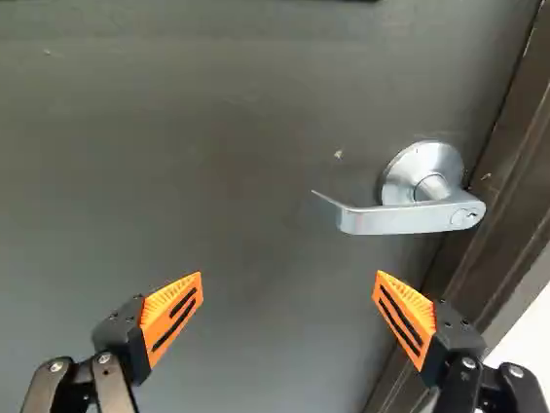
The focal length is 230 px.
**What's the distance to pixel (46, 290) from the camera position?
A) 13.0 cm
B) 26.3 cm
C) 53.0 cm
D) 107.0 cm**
B

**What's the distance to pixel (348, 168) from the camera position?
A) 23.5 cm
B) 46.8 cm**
A

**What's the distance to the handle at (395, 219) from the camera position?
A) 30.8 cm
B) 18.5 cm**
B

